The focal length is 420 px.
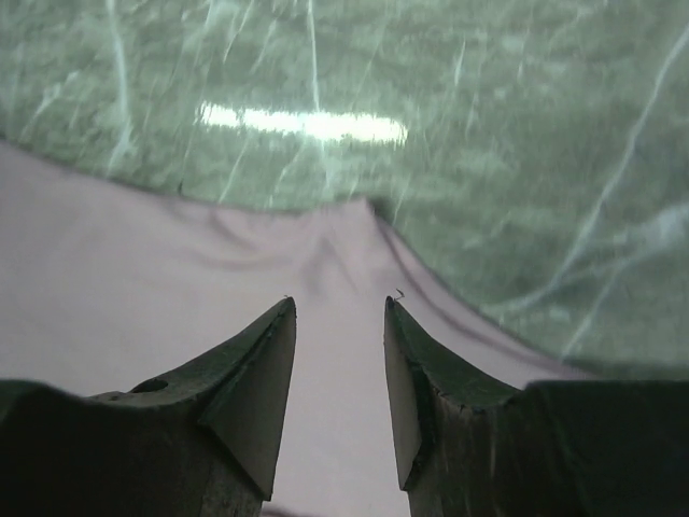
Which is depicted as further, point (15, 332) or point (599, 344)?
point (15, 332)

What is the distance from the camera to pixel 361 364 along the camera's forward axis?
8.77 inches

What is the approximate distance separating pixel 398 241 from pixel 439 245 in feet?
0.063

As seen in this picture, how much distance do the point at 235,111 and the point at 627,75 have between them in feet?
0.562

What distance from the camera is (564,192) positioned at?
17.8cm

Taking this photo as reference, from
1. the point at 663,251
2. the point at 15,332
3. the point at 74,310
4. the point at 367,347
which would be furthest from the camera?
the point at 15,332

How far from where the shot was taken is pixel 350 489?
244mm

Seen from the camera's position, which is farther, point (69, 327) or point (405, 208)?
point (69, 327)

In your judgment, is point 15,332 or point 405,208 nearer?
point 405,208

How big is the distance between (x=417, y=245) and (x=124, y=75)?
17.7cm

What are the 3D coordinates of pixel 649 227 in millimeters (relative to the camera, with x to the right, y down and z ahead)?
(122, -12, 172)

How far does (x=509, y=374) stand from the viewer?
0.202m

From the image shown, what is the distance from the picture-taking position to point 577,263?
18.3 cm

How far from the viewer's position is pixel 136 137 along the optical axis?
228 mm

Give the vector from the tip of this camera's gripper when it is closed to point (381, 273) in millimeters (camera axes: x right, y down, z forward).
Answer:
(19, -10, 59)

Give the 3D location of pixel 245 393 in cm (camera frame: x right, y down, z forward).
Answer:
(-2.1, 2.7, 8.4)

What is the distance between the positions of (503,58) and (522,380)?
0.145m

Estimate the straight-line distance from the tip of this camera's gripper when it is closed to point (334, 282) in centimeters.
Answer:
6.7

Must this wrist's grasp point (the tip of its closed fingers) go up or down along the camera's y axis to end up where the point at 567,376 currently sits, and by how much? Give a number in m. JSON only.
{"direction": "down", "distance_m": 0.037}

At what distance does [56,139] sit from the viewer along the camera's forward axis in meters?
0.243

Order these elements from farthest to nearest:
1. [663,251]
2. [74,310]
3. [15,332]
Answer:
[15,332], [74,310], [663,251]

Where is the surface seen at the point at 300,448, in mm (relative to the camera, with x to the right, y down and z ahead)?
(-31, 113, 247)

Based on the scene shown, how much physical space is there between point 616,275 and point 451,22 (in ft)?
0.418

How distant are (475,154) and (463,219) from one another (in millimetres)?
29

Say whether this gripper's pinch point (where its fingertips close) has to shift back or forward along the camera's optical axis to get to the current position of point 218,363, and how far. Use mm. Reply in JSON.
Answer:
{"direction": "back", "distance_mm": 61}

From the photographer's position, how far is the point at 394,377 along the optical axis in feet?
0.351

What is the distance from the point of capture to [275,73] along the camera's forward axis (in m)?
0.199
